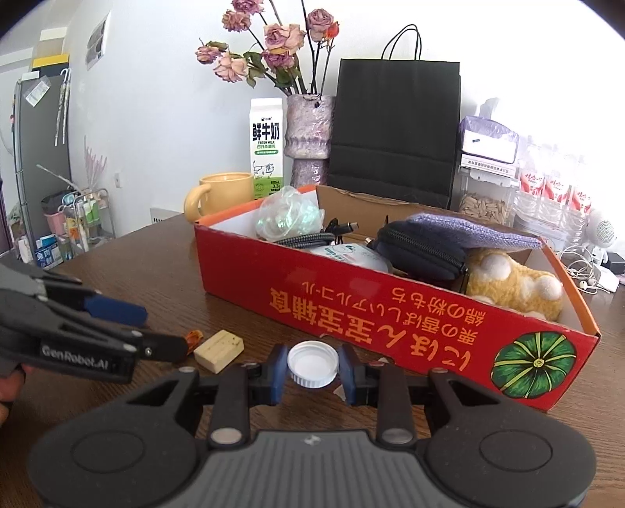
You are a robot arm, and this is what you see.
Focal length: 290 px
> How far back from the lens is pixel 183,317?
24.0 cm.
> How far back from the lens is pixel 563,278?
18.9 cm.
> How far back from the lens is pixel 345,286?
18.7 cm.
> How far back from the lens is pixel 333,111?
54.3 cm.
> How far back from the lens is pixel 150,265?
32.8 cm.
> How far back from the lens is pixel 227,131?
80.5 cm.
